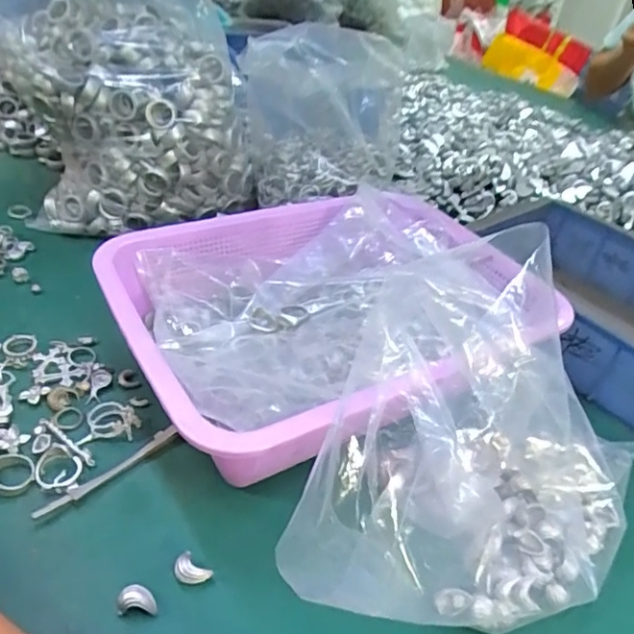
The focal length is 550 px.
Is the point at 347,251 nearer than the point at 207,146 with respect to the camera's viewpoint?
Yes

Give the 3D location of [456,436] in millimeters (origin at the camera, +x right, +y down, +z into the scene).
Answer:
(75, 64, 297)

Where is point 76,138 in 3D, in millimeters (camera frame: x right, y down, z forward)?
(-221, -164, 509)

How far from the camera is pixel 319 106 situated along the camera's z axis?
59.2cm

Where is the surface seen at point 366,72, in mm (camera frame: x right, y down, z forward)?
(50, -249, 566)

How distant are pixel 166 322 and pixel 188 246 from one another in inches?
3.00

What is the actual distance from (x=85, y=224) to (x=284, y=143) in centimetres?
21.7

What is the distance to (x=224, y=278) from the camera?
438 millimetres

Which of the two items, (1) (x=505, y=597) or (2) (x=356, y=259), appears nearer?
(1) (x=505, y=597)

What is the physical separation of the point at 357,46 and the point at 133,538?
1.560 feet

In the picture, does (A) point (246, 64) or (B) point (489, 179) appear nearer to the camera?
(A) point (246, 64)

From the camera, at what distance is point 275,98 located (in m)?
0.56

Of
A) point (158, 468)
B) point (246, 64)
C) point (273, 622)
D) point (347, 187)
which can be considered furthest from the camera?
point (347, 187)

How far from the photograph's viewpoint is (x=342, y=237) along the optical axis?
47.9cm

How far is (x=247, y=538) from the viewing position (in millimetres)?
319

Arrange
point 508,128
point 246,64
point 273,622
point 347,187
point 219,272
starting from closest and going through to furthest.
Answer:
point 273,622 < point 219,272 < point 246,64 < point 347,187 < point 508,128

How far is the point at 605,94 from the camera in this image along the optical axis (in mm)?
1155

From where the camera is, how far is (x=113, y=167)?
20.24 inches

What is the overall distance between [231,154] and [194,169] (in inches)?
1.67

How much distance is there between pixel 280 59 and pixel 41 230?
0.28 m

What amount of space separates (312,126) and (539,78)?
1.60 metres

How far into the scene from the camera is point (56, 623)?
10.77 inches

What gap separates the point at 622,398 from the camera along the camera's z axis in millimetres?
426
